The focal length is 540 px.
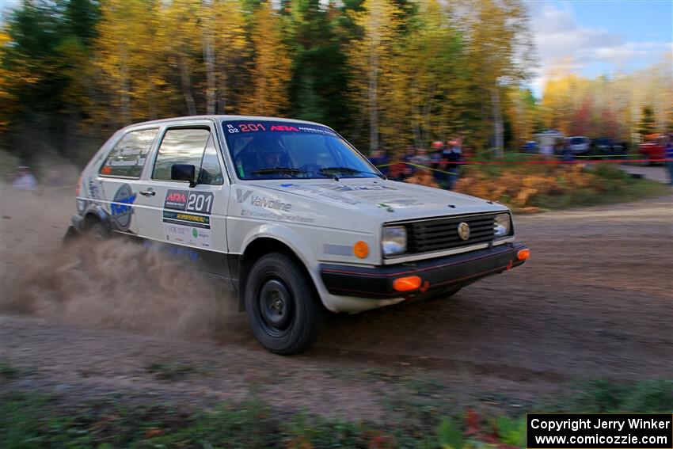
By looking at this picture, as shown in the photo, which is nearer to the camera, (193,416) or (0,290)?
(193,416)

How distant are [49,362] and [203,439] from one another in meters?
1.90

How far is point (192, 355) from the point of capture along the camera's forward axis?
4.21 metres

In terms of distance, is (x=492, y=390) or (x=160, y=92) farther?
(x=160, y=92)

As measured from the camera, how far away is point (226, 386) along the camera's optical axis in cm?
354

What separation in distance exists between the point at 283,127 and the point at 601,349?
331 centimetres

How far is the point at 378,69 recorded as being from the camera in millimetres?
18688

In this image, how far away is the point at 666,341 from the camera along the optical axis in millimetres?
4305

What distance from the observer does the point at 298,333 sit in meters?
3.92

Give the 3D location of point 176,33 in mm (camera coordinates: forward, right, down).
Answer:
(17188, -5142, -6119)

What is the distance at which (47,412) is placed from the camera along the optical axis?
2980mm

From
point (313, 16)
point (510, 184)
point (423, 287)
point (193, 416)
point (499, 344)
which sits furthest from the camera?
point (313, 16)

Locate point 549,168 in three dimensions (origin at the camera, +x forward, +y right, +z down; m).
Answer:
(14.05, 5.57, -1.47)

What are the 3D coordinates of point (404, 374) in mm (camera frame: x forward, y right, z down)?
(3820, 488, 1067)

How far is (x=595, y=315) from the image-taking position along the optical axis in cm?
496

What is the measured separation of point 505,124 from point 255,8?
1015 centimetres

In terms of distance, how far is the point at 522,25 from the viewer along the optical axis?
16.8m

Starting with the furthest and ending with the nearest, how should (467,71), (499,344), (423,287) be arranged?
(467,71) → (499,344) → (423,287)

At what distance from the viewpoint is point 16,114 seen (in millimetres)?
19219

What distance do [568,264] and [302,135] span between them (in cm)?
398

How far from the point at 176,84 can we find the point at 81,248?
43.5ft

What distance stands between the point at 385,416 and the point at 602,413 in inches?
45.3

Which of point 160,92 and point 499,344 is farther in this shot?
point 160,92
